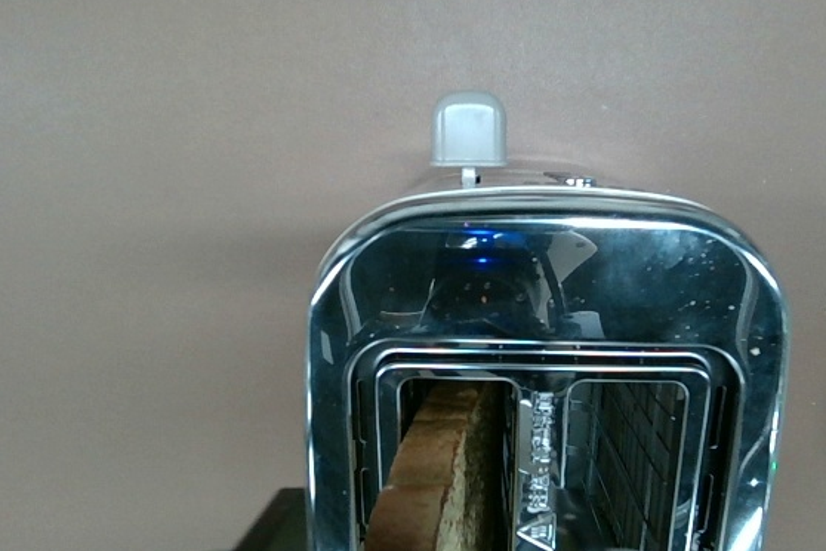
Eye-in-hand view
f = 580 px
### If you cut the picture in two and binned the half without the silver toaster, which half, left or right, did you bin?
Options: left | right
left

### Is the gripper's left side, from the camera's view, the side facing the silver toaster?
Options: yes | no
no

